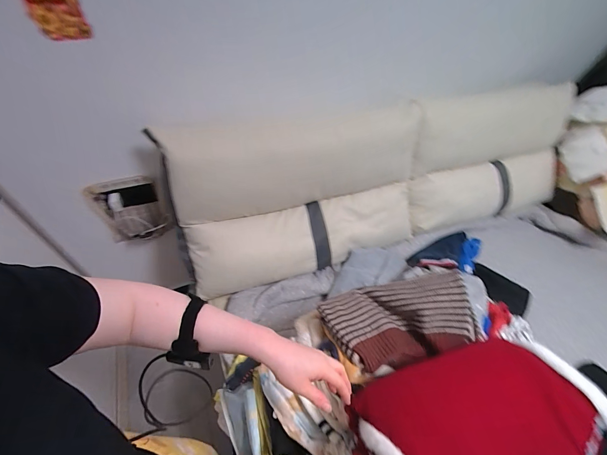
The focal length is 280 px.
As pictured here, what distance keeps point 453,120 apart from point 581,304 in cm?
96.8

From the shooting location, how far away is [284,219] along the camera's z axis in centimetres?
106.5

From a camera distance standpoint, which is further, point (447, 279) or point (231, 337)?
point (447, 279)

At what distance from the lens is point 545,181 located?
4.519 feet

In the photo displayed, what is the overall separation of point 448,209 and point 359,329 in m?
0.85

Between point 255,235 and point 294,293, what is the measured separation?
0.27 meters

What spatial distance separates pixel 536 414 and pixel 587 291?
1.18m

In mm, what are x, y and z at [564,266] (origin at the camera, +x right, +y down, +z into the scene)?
(1226, 183, 1301)

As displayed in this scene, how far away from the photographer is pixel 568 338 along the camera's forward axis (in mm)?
1070

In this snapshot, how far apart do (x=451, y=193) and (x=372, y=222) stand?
39.9cm

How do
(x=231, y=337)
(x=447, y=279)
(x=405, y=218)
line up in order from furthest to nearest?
(x=405, y=218) → (x=447, y=279) → (x=231, y=337)

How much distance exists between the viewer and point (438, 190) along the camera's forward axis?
121.9 cm

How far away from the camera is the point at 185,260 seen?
101.0 centimetres

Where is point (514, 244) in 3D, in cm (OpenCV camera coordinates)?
(101.7, 8.2, 133.0)

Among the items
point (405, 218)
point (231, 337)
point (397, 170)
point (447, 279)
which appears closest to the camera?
point (231, 337)

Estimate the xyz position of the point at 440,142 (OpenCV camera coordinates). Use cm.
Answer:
(59.8, -37.2, 120.8)

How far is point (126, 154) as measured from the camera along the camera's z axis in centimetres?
101.1

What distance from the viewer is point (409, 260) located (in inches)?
45.96

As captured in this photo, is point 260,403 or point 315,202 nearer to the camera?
point 260,403

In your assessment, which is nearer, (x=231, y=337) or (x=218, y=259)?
(x=231, y=337)

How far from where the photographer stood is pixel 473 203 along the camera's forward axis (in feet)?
4.02

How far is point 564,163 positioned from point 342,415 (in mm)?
1536

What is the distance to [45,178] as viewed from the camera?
1.07m
